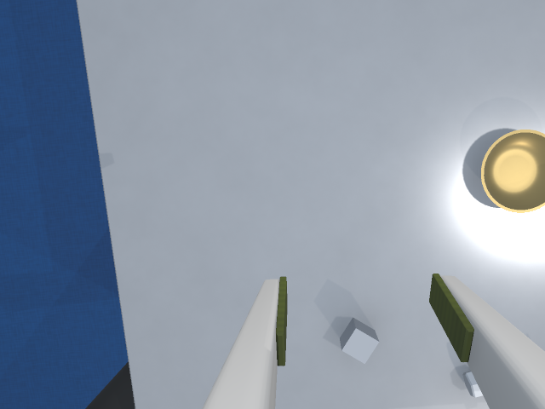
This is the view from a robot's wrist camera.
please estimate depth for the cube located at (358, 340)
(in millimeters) Maybe 405 millimeters.
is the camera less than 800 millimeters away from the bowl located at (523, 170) yes
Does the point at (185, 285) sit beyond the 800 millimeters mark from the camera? no
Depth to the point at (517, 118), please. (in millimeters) About 393 millimeters.
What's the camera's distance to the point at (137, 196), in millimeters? The camera is 441 millimeters from the point at (137, 196).
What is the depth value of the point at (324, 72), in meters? Roughly 0.407 meters from the viewpoint.
